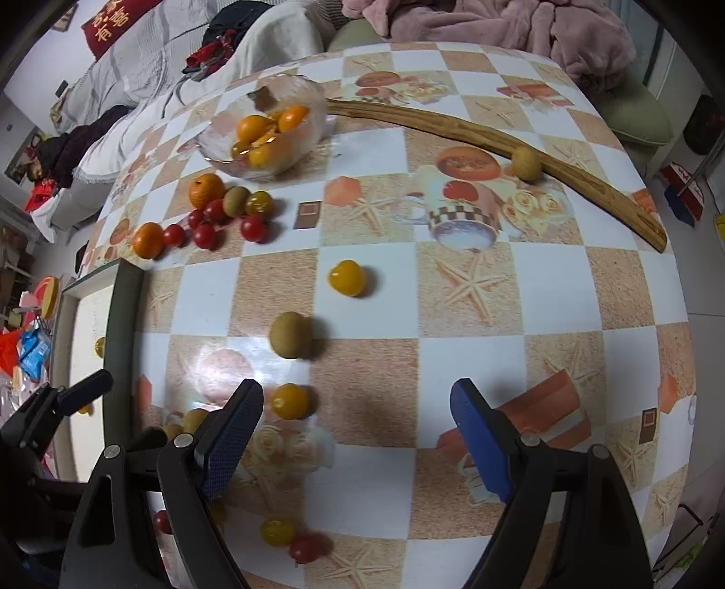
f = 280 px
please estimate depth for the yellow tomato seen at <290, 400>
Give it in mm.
It's about 149 mm away.
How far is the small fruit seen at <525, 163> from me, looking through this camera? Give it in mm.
Around 157 mm.
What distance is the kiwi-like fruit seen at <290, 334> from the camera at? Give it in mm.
157 mm, roughly.
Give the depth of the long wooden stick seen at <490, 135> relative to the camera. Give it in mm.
About 180 mm from the camera.
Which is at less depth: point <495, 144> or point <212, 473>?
That's point <212, 473>.
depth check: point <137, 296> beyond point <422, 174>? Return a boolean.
True
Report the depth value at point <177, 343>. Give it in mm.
About 196 mm from the camera.
